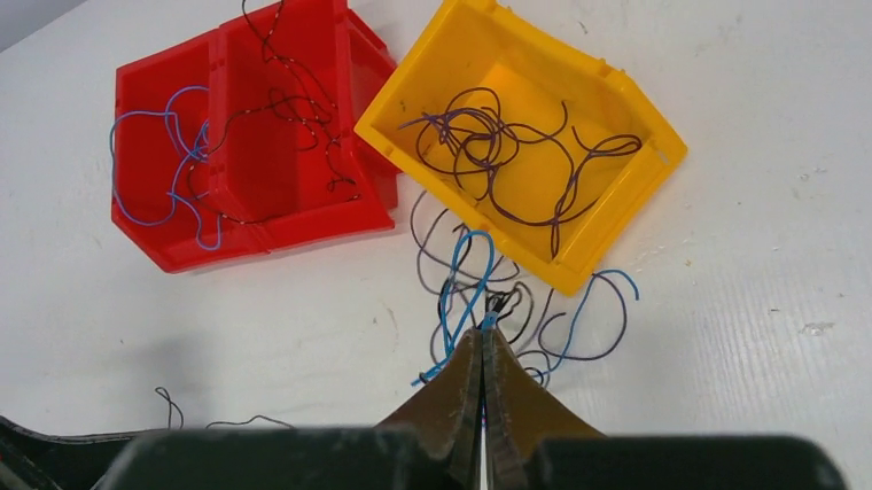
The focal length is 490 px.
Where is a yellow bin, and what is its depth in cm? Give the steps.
Pixel: (481, 48)
Opposite edges: (414, 45), (632, 217)
Size in pixels = √((632 - 414)² + (217 - 45)²) = 278 px
Actual size ≈ 18.5 cm
Depth = focal length · actual size / size in pixels = 490 · 18.5 / 278 = 32.6 cm
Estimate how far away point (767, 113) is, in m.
0.319
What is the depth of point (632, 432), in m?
0.324
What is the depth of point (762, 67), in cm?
32.3
